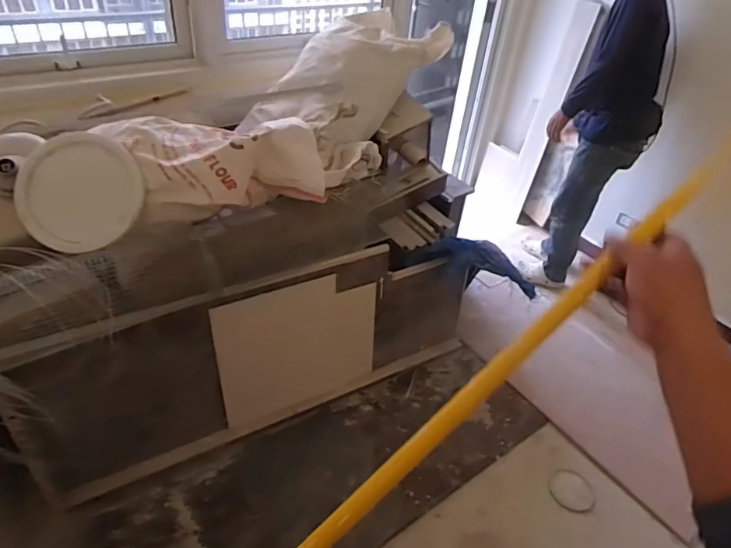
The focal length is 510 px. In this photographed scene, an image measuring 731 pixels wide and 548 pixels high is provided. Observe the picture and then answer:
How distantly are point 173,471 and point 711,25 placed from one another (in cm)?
263.4

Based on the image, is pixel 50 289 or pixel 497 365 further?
pixel 50 289

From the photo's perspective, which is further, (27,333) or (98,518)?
(98,518)

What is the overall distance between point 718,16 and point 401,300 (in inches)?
68.53

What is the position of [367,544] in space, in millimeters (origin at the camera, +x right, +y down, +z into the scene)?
(8, 806, 1509)

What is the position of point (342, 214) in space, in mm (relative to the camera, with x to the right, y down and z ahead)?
(-75, -203, 1722)

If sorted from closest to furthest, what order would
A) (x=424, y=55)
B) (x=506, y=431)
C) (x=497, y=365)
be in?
(x=497, y=365) < (x=424, y=55) < (x=506, y=431)

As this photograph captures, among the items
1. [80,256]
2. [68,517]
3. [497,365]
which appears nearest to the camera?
[497,365]

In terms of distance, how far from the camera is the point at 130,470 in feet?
5.04

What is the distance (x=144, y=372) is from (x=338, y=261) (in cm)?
61.8

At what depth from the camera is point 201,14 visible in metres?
1.74

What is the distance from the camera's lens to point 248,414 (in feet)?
5.42

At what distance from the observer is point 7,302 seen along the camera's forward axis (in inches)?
49.68

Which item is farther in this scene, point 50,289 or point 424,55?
point 424,55

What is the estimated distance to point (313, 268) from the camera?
1499 millimetres

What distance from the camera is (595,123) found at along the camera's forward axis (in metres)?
1.99

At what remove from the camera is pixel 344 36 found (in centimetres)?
170.7

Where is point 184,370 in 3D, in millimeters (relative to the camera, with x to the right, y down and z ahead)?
(-514, 274, 1460)

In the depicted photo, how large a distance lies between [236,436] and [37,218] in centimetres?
86.6

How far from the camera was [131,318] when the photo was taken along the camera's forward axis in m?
1.30

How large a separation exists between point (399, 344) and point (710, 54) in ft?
5.77

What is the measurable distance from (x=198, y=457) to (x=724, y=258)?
2.25m

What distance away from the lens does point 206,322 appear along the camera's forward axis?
1.42 m
